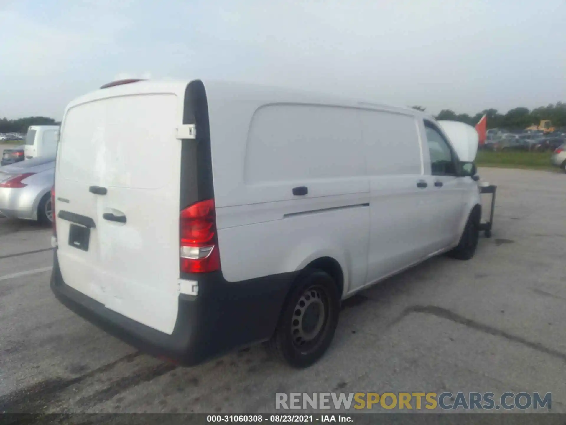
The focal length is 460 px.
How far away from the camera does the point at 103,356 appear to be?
3.57m

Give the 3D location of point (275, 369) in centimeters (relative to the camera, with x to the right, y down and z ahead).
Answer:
(-6, 118, 344)

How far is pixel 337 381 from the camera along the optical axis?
3.31 meters

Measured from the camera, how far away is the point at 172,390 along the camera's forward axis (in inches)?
124

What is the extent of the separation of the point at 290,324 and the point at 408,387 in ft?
3.11

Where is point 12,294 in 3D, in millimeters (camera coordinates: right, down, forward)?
(-2876, 877, 4855)

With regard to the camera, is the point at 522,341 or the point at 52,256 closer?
the point at 522,341

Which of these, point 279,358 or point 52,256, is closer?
point 279,358

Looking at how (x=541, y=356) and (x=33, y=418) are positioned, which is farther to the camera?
(x=541, y=356)

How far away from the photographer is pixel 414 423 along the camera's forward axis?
2.88 metres

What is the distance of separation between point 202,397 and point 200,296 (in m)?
0.89

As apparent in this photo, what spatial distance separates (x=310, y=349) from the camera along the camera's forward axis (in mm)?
3502

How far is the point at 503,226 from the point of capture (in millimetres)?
8898

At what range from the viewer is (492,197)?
25.4 feet

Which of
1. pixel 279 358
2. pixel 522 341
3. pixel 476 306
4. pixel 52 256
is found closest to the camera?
pixel 279 358

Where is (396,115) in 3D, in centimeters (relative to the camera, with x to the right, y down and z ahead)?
(112, -96, 451)

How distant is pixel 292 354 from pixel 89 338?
5.90 ft

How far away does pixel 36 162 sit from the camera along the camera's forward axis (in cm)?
856

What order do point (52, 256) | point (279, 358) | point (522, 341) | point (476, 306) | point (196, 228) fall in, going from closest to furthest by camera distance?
1. point (196, 228)
2. point (279, 358)
3. point (522, 341)
4. point (476, 306)
5. point (52, 256)

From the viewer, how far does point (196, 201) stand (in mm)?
2564

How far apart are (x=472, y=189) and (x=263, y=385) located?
13.9 ft

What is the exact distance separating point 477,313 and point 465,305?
0.69ft

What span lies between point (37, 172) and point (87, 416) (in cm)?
661
